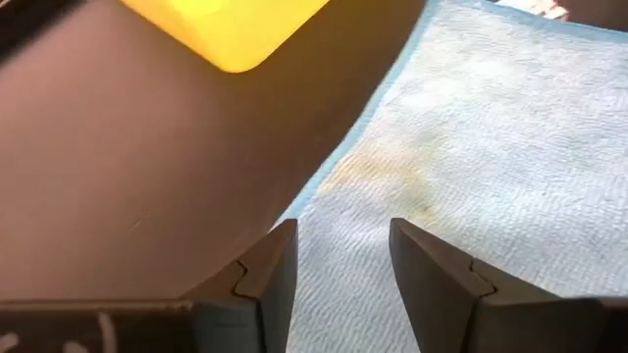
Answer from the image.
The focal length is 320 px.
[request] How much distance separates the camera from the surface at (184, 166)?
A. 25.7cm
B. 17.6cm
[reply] B
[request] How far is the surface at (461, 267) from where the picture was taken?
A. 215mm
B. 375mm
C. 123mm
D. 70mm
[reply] D
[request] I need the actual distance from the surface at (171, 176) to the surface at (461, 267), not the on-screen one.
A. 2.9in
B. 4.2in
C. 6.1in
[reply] C
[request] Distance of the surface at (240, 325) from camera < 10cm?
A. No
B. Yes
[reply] B
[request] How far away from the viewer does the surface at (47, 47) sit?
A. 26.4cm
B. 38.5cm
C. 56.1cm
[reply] A
